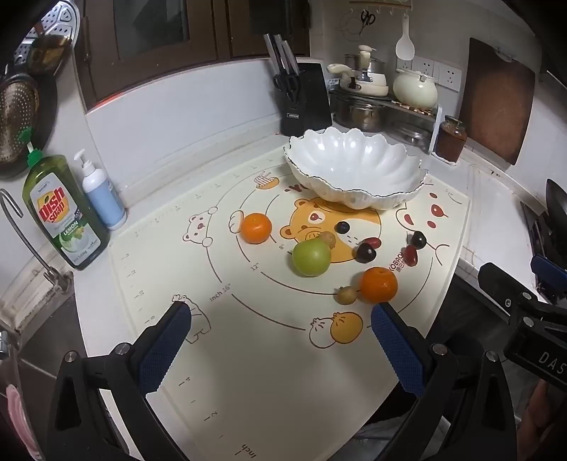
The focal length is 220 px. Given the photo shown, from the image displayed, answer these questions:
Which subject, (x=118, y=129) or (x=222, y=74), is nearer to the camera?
(x=118, y=129)

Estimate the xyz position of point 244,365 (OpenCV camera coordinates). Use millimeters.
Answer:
(-40, 135, 208)

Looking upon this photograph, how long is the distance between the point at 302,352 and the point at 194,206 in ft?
1.065

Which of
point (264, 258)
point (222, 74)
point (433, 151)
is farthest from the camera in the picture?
point (433, 151)

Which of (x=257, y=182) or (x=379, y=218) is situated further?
(x=257, y=182)

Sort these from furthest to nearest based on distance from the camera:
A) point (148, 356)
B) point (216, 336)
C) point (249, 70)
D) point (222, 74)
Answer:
point (249, 70), point (222, 74), point (216, 336), point (148, 356)

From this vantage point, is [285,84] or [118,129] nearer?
[118,129]

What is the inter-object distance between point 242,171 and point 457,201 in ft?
1.689

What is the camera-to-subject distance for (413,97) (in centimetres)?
48.2

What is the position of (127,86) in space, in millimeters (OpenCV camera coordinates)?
(-359, -361, 315)

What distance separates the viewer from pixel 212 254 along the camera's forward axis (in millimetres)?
316

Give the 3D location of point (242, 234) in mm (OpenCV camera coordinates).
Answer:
(-55, -9, 312)

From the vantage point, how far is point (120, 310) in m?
0.249

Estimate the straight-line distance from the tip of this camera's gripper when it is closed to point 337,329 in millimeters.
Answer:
137

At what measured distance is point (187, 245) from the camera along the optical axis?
1.085ft

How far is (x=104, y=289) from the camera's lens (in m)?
0.272

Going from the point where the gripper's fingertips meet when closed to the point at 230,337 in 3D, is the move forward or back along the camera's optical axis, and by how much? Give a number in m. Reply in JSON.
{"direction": "forward", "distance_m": 0.100}

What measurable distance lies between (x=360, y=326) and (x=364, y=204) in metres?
0.181

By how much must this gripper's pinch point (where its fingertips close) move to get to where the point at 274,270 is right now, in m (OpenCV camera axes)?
(-0.009, 0.005, 0.161)

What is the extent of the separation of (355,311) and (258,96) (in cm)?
59.8

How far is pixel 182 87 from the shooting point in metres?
0.370

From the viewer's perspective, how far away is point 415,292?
0.250 m

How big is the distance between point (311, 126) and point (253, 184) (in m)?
0.306

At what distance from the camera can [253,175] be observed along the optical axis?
0.458 m

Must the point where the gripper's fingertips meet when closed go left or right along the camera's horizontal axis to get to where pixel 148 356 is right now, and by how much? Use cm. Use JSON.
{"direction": "left", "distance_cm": 4.9}

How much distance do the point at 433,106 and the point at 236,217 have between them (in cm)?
72.8

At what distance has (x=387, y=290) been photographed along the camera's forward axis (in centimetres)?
22.4
